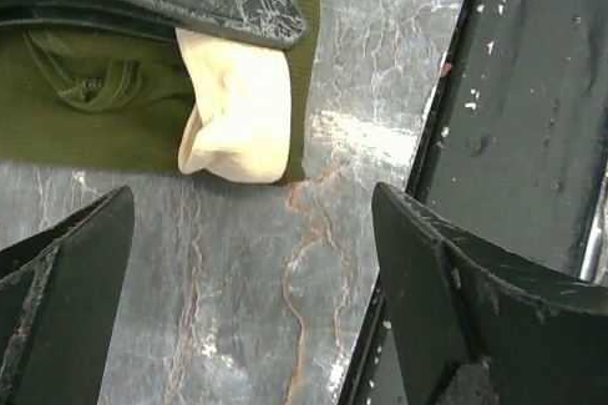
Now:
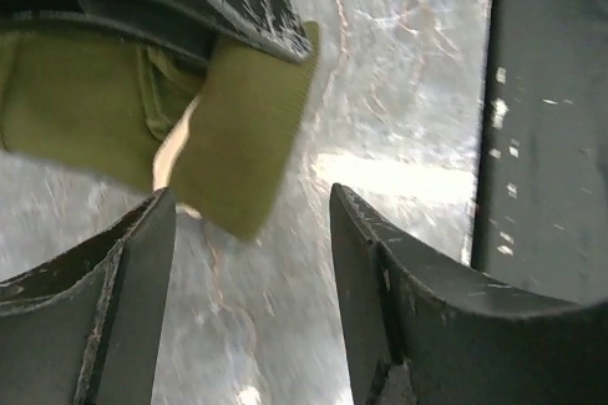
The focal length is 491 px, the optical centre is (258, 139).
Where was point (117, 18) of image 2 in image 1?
moved
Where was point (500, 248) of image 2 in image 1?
[467, 104]
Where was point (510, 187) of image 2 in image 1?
[490, 45]
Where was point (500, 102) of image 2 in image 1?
out of view
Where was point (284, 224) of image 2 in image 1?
hidden
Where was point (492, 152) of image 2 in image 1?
[478, 8]
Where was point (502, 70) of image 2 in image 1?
out of view
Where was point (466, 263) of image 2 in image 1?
[428, 114]
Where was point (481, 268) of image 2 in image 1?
[442, 120]
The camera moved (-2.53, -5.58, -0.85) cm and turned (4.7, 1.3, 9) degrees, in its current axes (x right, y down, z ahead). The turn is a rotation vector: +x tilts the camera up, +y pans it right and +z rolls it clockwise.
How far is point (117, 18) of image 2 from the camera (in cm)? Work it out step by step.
In image 1: it moved, so can't triangulate
Depth by eye ≈ 16.6 cm
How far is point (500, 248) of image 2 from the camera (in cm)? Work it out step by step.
In image 1: (467, 104)
Lens distortion: small
With the camera's turn undone = (467, 104) rotated by (-4.7, -1.3, -9) degrees = (448, 113)
Shift in y = 113 − 248 = -135 px
Pixels from centre = 113 − 139 = -26 px
Depth = (focal length × move down − pixels from centre × move ahead) / shift = (491 × (-5.58) − (-26) × (-0.85)) / (-135) = (-2739.78 − 22.1) / (-135) = -2761.88 / (-135) = 20.5 cm
